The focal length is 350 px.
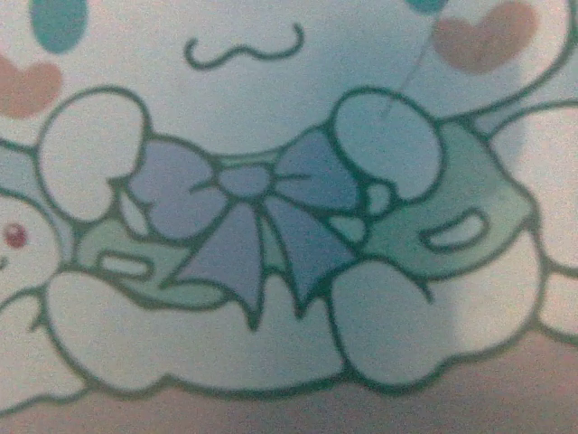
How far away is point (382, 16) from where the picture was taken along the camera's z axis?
101mm

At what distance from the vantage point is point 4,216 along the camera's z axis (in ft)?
0.343

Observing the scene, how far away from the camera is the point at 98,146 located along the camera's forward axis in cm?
10.2

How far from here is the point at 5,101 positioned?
0.346 feet
